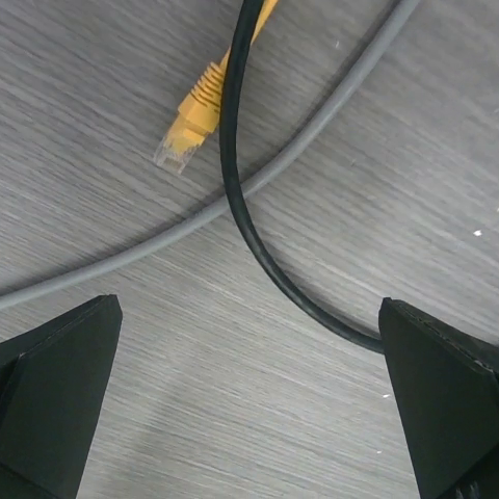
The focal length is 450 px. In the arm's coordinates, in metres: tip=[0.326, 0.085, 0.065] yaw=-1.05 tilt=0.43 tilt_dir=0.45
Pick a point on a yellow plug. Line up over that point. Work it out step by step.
Yellow plug: pixel (197, 122)
Spot straight below the gripper: (245, 248)
Error right in the picture ≈ -0.017 m
Error up in the picture ≈ 0.052 m
Picture right, in the arm's axes = (cos(yaw), sin(yaw)) = (cos(-1.05), sin(-1.05)) = (0.498, -0.867)
Picture up, in the arm's axes = (-sin(yaw), cos(yaw)) = (0.867, 0.498)
Move = error right × picture right + error up × picture up = -0.017 × (0.498, -0.867) + 0.052 × (0.867, 0.498) = (0.037, 0.041) m
Target = tip + move = (0.326, 0.085) + (0.037, 0.041) = (0.363, 0.126) m
Length of the move = √(0.037² + 0.041²) = 0.055 m
Lined up before moving (within 0.02 m)? 0.055 ≥ 0.02, so no
